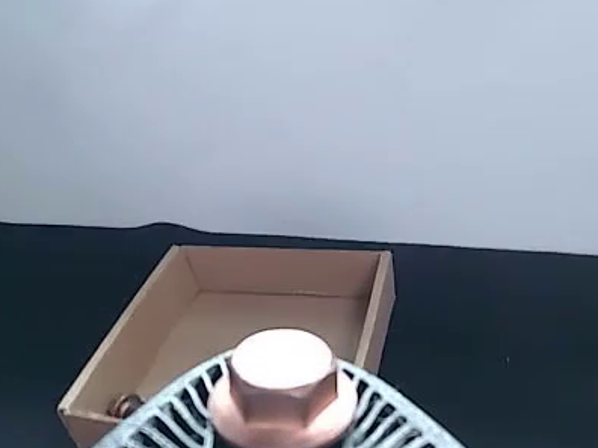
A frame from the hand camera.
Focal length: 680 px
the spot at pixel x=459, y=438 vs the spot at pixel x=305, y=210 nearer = The spot at pixel x=459, y=438.
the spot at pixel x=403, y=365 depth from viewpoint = 40 cm.
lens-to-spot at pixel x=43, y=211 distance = 60 cm.
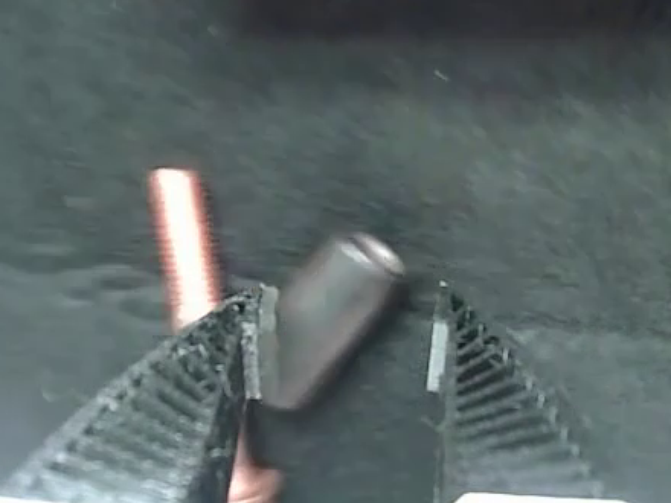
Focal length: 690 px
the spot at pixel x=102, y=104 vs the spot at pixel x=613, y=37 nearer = The spot at pixel x=613, y=37.
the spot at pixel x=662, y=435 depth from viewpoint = 12 cm.
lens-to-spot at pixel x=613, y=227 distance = 12 cm.
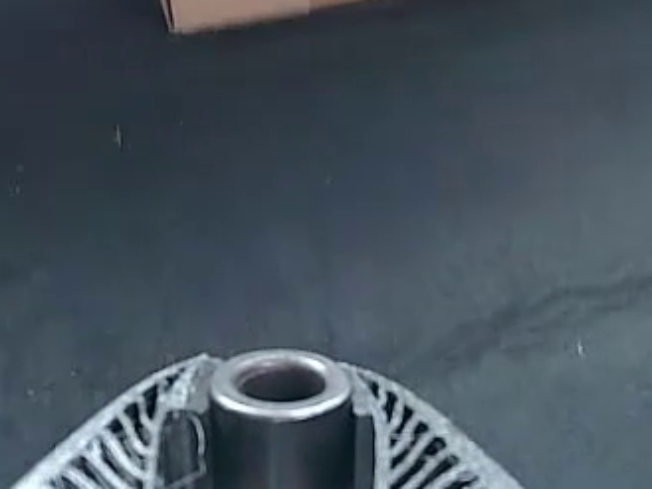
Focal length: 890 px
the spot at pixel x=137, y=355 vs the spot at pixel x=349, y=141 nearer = The spot at pixel x=137, y=355.
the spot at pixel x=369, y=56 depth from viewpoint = 37 cm.
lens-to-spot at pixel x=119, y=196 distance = 32 cm.
